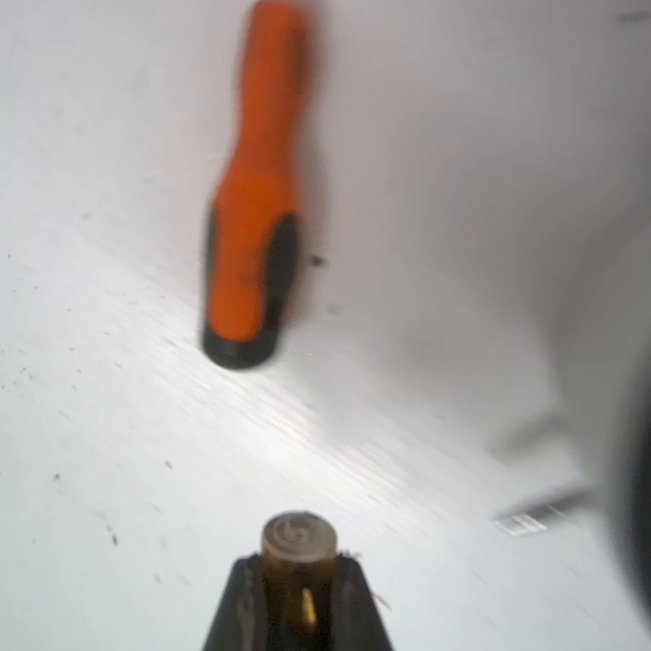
Is the small cylindrical battery small enough across to fit a 26 mm opening?
yes

How far is the small cylindrical battery from where the picture was taken?
79 mm

